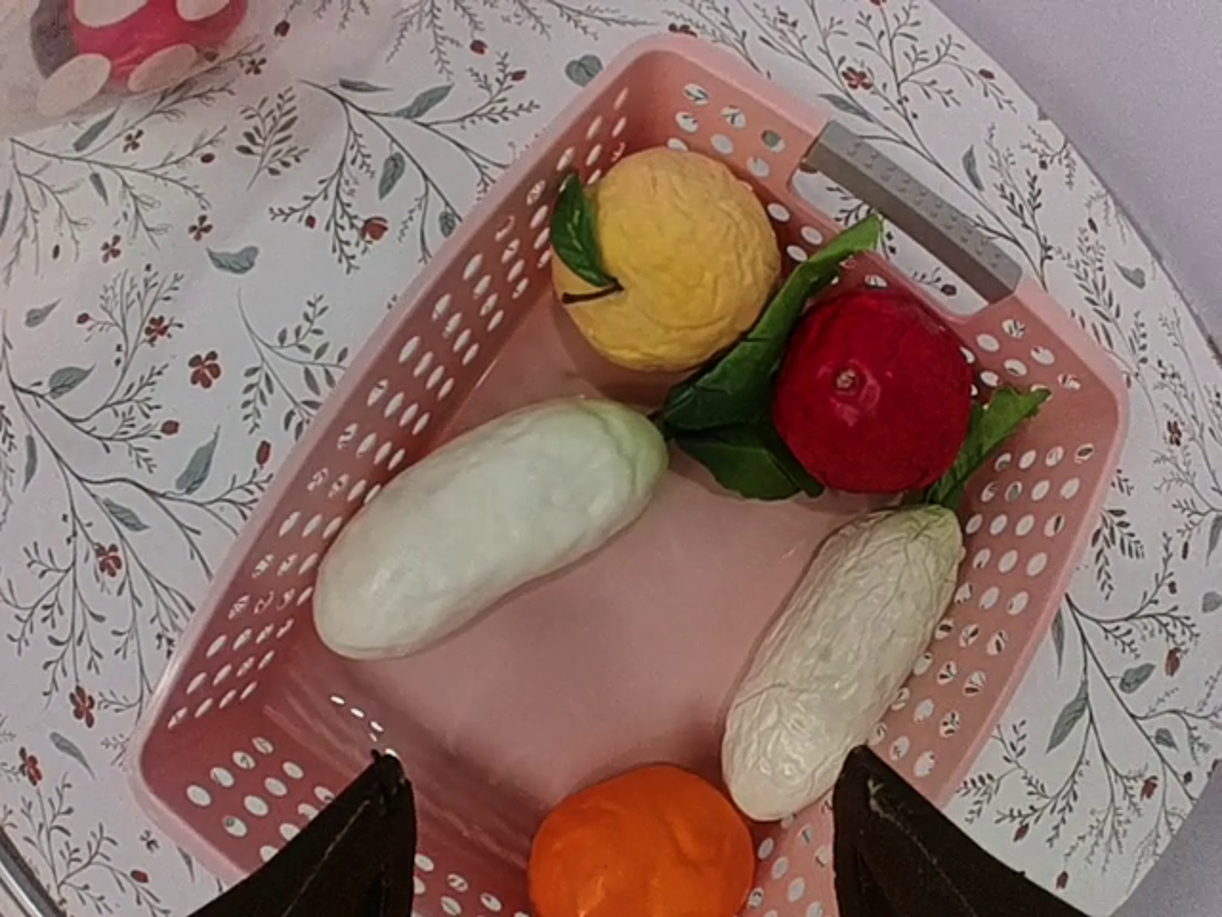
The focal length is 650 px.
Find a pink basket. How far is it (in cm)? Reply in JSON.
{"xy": [604, 669], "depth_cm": 23.2}
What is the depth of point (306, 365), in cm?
23.9
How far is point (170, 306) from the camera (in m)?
0.237
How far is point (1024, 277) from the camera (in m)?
0.176
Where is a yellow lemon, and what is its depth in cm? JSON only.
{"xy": [690, 249], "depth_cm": 17.7}
